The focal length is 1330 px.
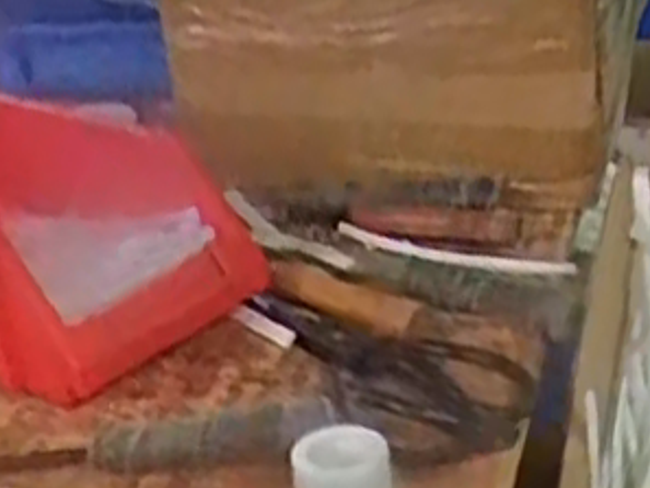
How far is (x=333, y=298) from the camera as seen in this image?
79.7 cm

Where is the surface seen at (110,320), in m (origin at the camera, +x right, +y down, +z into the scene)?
(-0.117, 0.042, 0.731)

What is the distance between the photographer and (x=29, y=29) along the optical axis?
3.844 feet

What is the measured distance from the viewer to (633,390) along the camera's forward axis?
2.639 feet

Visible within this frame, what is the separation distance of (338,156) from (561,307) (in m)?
0.229

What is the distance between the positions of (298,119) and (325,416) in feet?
0.982

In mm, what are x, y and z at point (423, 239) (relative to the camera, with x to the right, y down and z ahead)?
(65, -3, 882)

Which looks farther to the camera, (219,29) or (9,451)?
(219,29)

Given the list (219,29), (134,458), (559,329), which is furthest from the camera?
(219,29)

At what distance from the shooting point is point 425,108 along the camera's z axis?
0.883 m

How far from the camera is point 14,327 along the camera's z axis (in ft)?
2.405

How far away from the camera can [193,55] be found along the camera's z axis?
2.991 feet

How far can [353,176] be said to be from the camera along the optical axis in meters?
0.934

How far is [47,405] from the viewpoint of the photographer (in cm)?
74.5

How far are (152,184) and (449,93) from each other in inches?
7.99

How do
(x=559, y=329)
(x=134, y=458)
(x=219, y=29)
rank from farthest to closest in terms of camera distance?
(x=219, y=29) → (x=559, y=329) → (x=134, y=458)

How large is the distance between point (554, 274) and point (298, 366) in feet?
0.586

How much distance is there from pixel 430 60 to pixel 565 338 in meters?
0.202

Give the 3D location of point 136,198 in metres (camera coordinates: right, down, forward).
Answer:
(-0.116, -0.028, 0.825)

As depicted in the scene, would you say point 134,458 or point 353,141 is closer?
point 134,458

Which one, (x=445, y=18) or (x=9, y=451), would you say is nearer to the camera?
(x=9, y=451)

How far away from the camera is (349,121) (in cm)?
90.6
